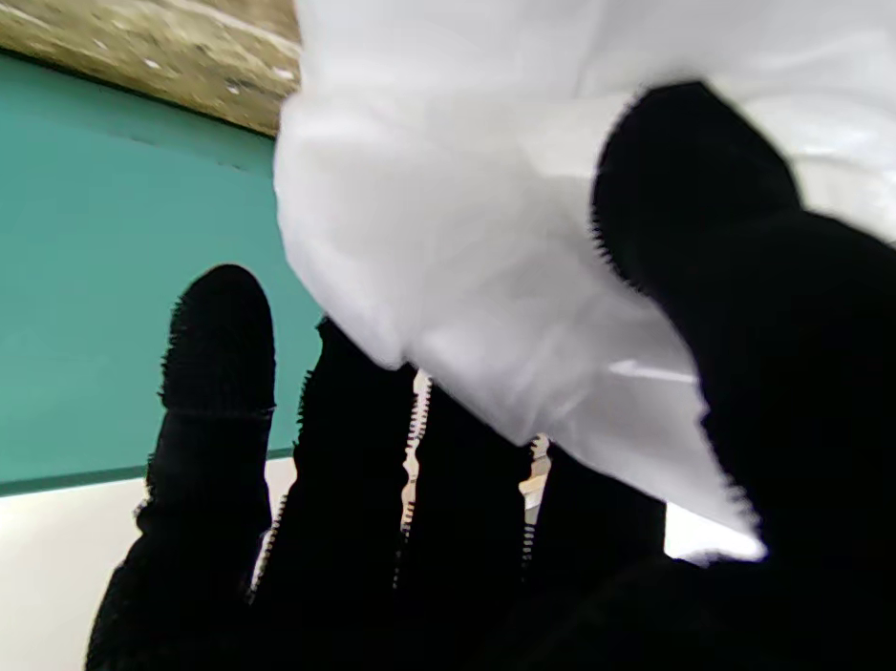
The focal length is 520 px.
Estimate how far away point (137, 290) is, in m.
0.201
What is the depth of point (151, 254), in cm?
20.2
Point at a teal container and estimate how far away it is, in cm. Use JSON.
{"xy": [49, 196], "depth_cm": 17.8}
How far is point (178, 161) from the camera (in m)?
0.203
